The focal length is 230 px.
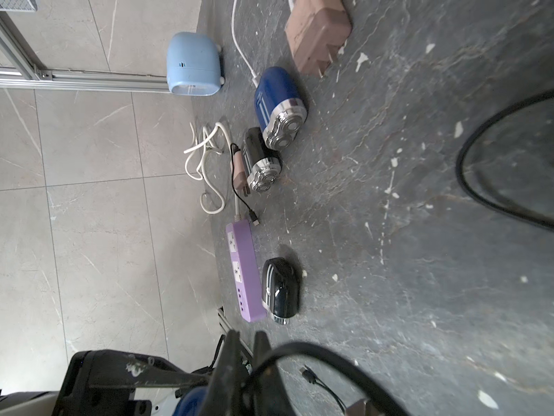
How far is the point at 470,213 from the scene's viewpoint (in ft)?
0.44

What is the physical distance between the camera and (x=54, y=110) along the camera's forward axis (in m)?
0.61

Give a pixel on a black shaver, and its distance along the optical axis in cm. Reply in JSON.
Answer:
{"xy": [281, 289], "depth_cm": 27.8}

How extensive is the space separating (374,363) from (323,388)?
105 millimetres

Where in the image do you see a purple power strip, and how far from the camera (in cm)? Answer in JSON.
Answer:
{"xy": [243, 269], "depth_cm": 39.0}

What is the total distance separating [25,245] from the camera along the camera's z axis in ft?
1.82

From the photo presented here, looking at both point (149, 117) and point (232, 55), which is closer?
point (232, 55)

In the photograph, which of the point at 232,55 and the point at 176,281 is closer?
the point at 232,55

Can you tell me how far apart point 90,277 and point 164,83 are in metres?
0.61

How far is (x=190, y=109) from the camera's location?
2.594 feet

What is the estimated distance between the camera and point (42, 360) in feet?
1.81

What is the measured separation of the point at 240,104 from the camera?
1.242ft

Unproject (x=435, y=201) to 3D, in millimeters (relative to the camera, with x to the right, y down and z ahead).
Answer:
(92, -4, 149)

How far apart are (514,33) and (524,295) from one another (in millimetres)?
109

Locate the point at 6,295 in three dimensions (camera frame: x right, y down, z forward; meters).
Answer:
(-0.707, 0.213, 0.529)

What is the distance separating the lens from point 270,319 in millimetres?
386

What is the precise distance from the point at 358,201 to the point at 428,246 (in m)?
0.06

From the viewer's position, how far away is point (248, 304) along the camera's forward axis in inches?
15.03

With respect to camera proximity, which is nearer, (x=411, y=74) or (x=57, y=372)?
(x=411, y=74)
